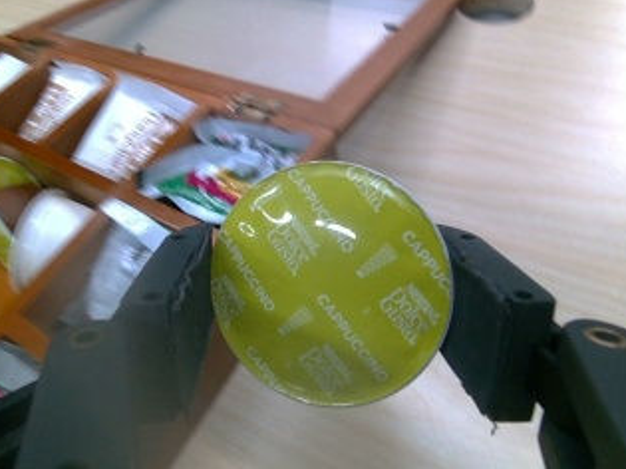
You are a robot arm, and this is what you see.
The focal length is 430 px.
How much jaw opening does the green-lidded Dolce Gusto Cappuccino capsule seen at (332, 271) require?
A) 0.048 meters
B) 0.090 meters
A
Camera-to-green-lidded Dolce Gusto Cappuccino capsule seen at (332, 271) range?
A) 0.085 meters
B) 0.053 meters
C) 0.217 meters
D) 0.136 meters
A
